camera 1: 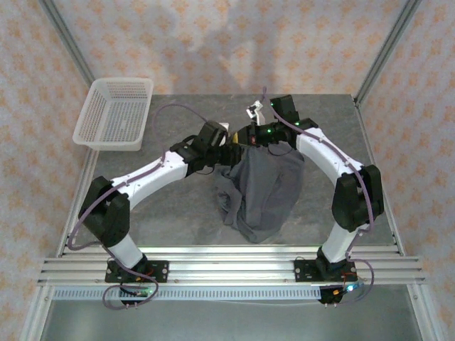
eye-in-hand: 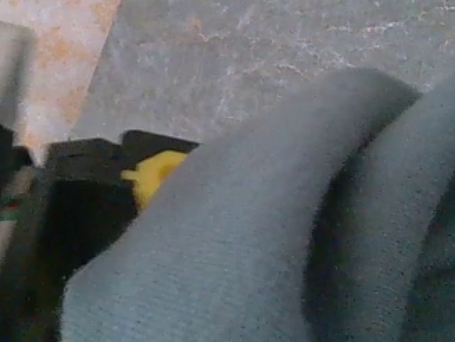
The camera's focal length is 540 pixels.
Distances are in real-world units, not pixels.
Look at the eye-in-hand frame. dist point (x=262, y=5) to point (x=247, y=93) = 2.8 inches.
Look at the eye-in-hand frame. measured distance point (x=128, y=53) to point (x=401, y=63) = 13.8 inches.
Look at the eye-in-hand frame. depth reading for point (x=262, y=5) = 16.5 inches.
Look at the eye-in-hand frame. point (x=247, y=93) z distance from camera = 16.6 inches.
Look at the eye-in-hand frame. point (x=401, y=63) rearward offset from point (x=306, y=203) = 9.2 inches.
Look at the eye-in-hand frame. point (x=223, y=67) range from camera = 17.7 inches.
